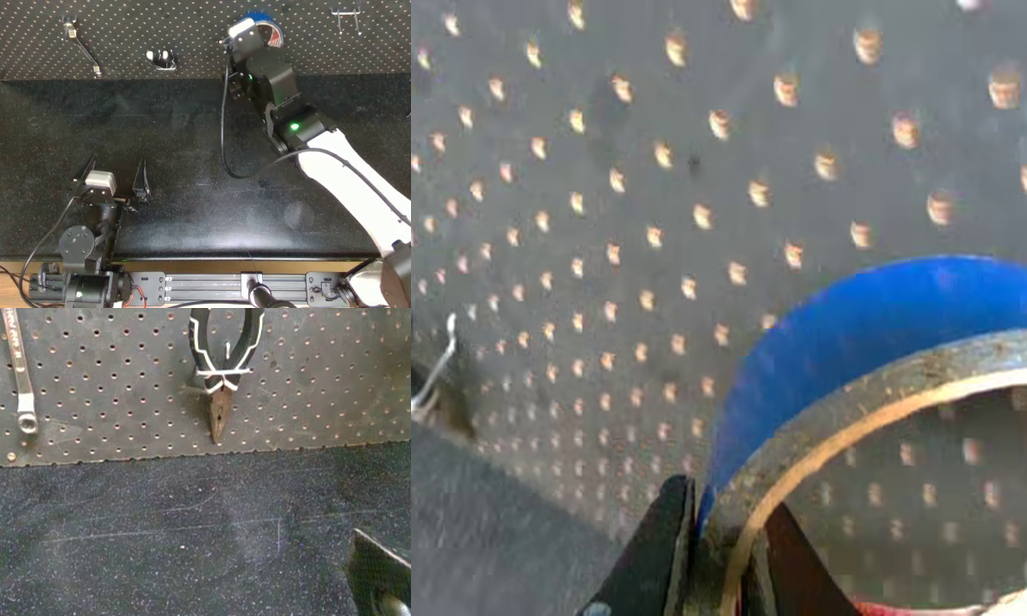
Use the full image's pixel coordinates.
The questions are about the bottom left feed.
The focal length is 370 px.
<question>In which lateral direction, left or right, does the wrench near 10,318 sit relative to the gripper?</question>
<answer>left</answer>
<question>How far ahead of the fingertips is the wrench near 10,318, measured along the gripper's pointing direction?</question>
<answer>9 in</answer>
